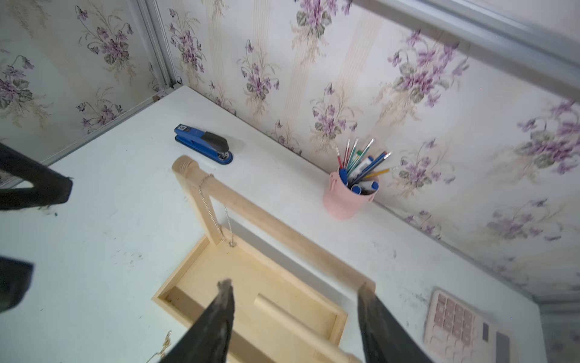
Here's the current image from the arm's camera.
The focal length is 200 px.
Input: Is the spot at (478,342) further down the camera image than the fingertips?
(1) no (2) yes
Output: (2)
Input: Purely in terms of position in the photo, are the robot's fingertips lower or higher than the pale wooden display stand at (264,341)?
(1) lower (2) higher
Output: (2)
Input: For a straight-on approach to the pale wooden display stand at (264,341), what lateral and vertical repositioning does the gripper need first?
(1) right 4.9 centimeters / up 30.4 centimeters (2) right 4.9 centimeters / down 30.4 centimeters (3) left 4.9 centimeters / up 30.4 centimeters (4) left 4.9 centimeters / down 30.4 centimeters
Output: (4)
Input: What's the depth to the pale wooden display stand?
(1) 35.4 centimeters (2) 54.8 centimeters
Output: (1)
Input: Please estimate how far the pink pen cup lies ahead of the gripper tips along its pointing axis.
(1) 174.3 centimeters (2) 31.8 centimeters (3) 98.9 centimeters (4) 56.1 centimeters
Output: (2)
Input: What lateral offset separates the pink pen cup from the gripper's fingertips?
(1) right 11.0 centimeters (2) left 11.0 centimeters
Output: (1)
